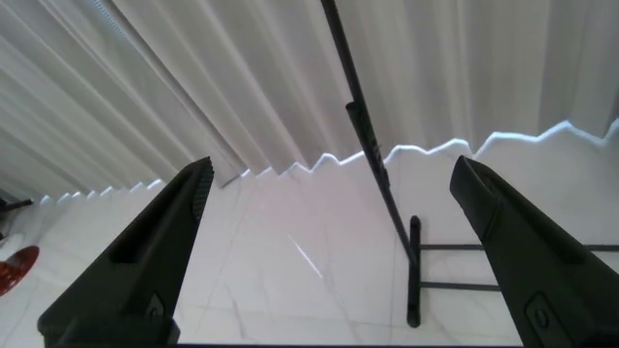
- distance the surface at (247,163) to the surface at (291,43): 0.74m
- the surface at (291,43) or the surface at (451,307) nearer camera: The surface at (451,307)
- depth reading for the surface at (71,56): 1.40m
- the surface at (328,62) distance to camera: 1.21m
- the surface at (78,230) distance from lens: 2.15m
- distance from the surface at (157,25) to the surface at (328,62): 0.67m
